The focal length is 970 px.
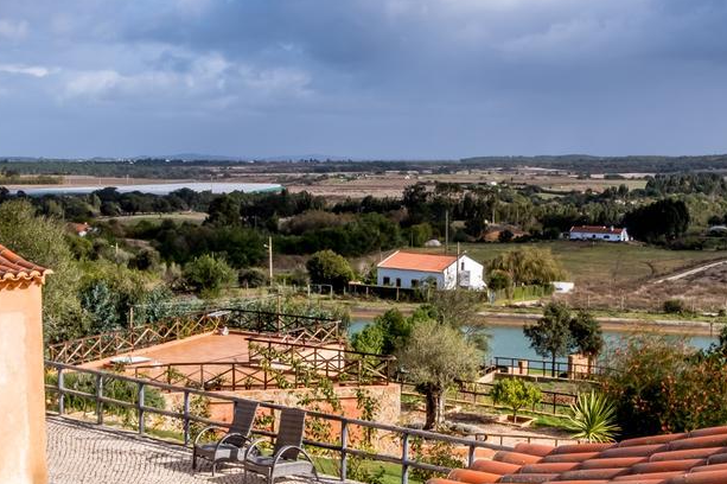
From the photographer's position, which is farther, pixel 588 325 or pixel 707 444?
pixel 588 325

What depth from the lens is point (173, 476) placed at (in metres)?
12.8

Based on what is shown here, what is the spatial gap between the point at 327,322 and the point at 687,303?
1369 inches

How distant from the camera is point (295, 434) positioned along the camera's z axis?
12052 mm

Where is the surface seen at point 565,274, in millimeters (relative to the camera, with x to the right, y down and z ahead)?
(14682, 2392, 69692)

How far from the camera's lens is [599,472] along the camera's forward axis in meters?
4.94

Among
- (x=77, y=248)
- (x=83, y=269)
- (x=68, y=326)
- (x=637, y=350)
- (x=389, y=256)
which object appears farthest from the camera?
(x=389, y=256)

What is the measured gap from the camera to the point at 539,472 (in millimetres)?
5515

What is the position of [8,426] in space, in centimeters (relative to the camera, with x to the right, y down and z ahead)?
(-411, 217, 1170)

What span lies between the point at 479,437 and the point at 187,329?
14.6m

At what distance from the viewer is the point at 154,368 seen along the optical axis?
898 inches

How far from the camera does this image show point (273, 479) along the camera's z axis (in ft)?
37.7

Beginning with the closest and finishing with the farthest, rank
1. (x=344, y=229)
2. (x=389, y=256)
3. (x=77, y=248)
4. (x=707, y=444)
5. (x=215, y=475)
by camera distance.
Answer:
(x=707, y=444) < (x=215, y=475) < (x=77, y=248) < (x=389, y=256) < (x=344, y=229)

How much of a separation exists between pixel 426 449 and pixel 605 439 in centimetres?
402

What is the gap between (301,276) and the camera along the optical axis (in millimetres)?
63984

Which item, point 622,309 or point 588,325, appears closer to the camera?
point 588,325

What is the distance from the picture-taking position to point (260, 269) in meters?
64.1

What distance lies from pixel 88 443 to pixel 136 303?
17160 millimetres

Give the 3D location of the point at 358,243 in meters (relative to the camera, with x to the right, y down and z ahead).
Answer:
(-0.28, 0.20, 76.03)

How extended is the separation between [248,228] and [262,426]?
63572 mm

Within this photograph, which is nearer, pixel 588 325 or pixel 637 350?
pixel 637 350

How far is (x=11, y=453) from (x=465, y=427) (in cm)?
1538

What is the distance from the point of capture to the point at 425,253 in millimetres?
67255
